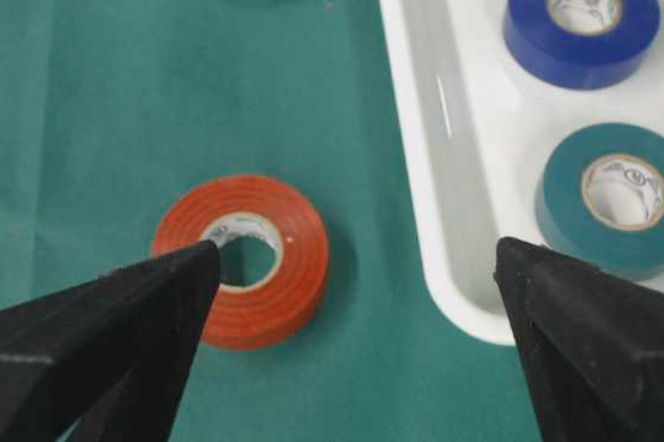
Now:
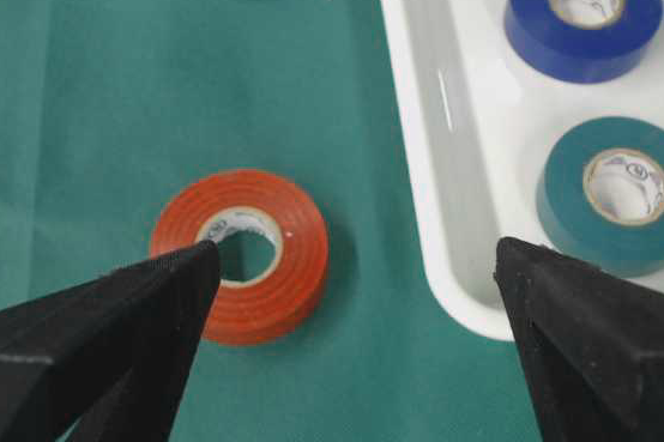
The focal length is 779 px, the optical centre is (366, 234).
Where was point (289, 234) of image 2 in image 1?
[289, 239]
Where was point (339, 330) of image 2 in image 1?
[339, 334]
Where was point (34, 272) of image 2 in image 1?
[35, 277]
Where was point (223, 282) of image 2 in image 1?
[223, 286]
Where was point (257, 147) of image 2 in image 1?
[257, 154]
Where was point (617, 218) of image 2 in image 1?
[616, 223]
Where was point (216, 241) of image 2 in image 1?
[216, 243]
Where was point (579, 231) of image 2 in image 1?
[578, 236]
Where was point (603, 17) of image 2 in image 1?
[601, 24]
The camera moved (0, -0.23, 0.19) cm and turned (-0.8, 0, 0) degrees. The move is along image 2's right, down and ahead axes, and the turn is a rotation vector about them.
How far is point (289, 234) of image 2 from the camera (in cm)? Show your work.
Same point in image 1: (289, 239)
Lens distortion: small
Corrected for the turn = (289, 239) rotated by (0.8, 0, 0) degrees = (289, 228)
Disparity in y = 228 - 234 = -6 px, too small to triangulate
Estimated depth: about 32.2 cm
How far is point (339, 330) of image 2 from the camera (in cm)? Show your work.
Same point in image 1: (339, 334)
Lens distortion: small
Corrected for the turn = (339, 334) rotated by (0.8, 0, 0) degrees = (339, 323)
Disparity in y = 323 - 330 = -7 px, too small to triangulate
Estimated depth: about 32.1 cm
